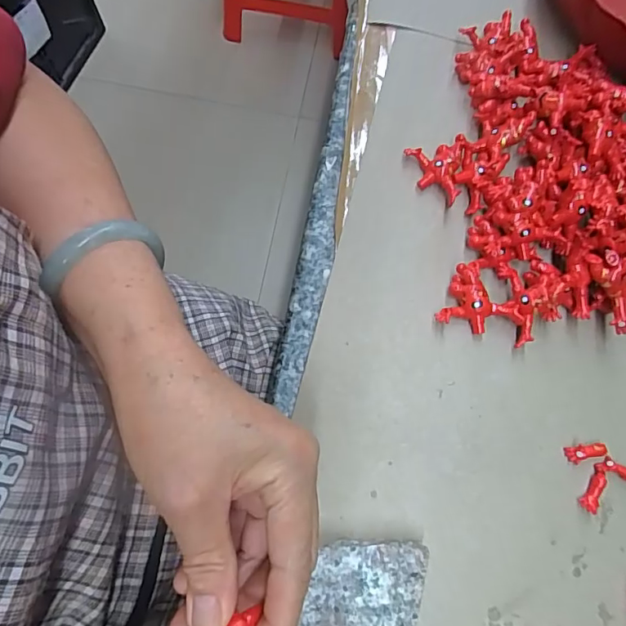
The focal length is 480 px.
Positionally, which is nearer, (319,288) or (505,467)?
(505,467)

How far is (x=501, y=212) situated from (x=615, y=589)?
22.0 centimetres

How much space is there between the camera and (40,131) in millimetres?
257

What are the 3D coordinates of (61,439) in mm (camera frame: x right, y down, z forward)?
(-114, 57, 218)

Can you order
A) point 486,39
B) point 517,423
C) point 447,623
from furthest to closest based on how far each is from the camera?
1. point 486,39
2. point 517,423
3. point 447,623

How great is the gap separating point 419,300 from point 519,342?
64 mm

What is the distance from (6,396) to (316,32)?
1.39 meters

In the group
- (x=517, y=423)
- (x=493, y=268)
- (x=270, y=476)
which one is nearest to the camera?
(x=270, y=476)

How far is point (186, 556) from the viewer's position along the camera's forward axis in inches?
7.28

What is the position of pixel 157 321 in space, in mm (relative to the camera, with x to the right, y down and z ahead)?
(-68, 4, 210)

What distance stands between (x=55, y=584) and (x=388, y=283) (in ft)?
0.81

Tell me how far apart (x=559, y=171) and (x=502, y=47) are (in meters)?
0.12

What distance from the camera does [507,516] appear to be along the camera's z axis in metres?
0.27

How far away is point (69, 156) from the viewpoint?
253 millimetres

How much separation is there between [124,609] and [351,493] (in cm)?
16.8

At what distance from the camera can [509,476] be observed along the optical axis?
27.2cm

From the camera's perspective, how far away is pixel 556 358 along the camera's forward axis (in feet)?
0.96

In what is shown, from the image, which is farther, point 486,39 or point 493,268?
point 486,39

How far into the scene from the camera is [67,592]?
0.846 feet

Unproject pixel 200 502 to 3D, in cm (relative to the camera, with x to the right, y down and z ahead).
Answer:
(-4.2, 7.1, 17.9)

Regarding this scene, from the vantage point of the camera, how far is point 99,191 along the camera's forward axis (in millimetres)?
246

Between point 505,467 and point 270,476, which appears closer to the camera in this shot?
point 270,476

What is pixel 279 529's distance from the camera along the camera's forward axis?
184mm
